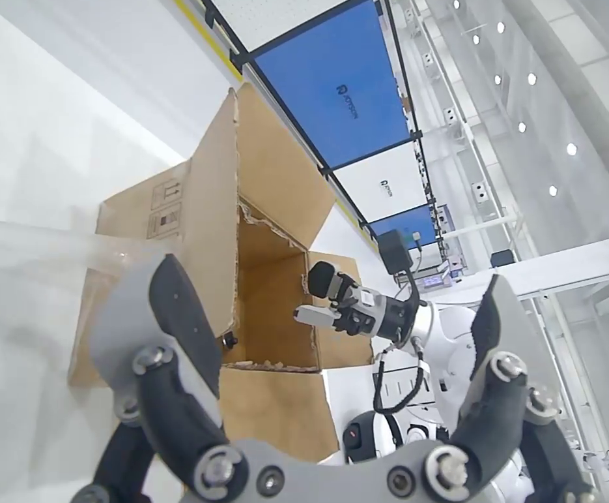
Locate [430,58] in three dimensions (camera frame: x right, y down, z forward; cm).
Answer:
(260.8, -403.0, 627.0)

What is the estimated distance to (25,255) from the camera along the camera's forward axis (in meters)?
0.349

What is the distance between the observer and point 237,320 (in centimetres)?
60.7

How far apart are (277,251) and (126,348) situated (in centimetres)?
51.2

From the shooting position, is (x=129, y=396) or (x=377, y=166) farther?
(x=377, y=166)

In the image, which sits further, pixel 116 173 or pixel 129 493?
pixel 116 173

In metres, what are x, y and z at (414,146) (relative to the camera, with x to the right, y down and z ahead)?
(1.100, -1.054, 3.053)

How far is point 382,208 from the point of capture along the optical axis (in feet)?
12.990

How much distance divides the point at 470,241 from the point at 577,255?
198.8 centimetres

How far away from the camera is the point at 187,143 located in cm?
164.5

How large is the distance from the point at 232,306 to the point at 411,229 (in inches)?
178.06

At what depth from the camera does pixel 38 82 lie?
0.409m

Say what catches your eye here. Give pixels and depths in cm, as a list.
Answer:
- box (276,167): 48.1 cm

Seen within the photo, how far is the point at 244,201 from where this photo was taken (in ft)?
1.533

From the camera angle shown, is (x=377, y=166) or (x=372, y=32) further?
(x=377, y=166)

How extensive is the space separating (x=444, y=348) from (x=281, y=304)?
0.301 metres

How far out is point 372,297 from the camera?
0.408 m

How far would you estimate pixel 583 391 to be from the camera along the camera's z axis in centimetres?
501.1
